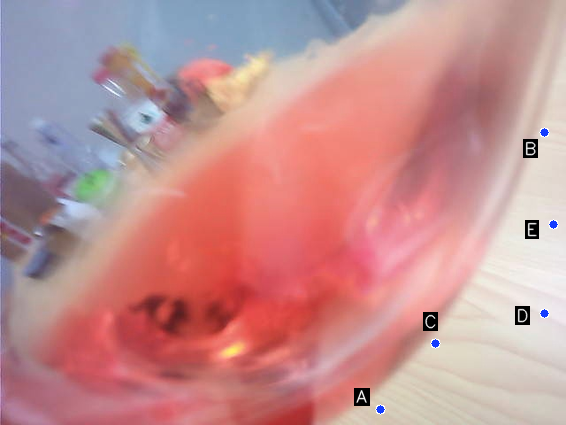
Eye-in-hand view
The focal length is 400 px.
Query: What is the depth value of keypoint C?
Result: roughly 244 mm
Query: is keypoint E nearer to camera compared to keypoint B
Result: yes
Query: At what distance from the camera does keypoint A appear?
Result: roughly 238 mm
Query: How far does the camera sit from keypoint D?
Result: roughly 216 mm
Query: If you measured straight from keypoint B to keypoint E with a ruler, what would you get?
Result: roughly 90 mm
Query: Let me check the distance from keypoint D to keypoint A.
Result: roughly 106 mm
